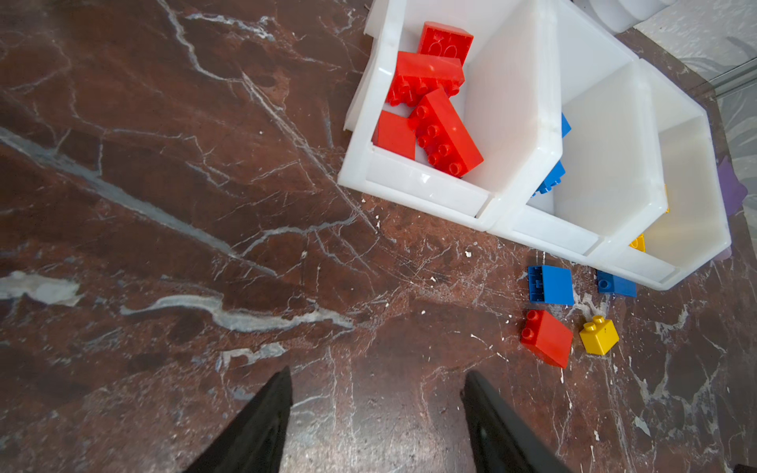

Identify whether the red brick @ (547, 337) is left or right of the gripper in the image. Right.
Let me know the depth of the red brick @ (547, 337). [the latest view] Around 22.7 centimeters.
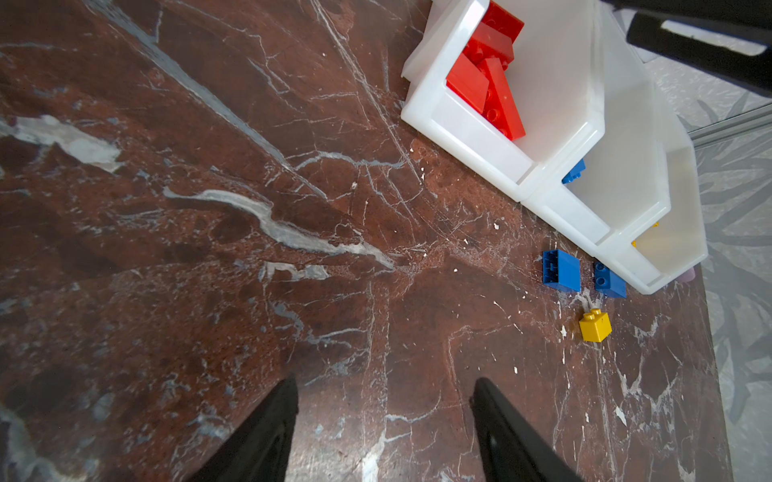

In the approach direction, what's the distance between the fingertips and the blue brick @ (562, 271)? Around 15.3 centimeters.
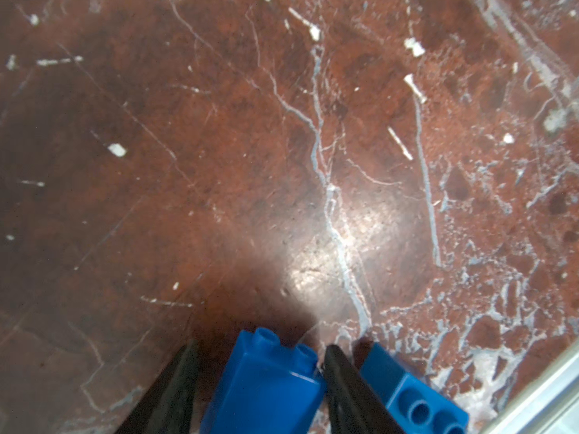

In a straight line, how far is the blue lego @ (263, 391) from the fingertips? Around 0.9 centimeters.
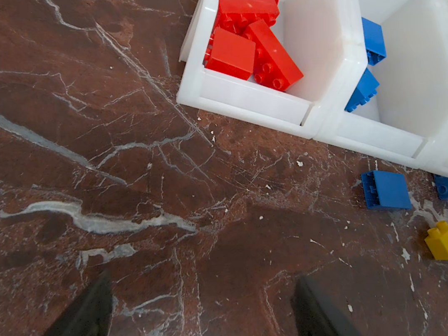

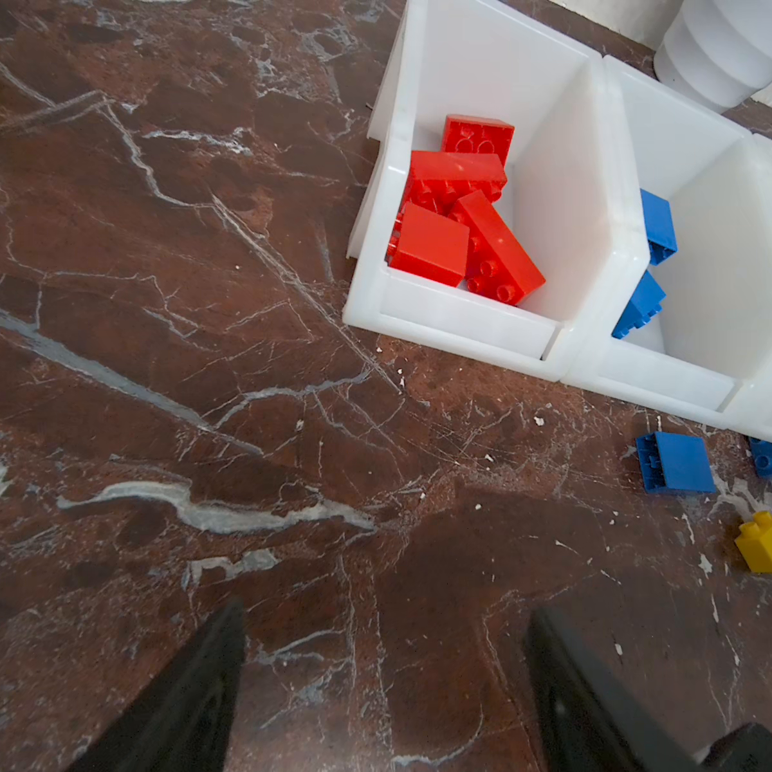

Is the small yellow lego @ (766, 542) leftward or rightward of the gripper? Right.
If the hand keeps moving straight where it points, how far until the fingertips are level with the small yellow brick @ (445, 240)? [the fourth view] Around 12.8 centimeters.
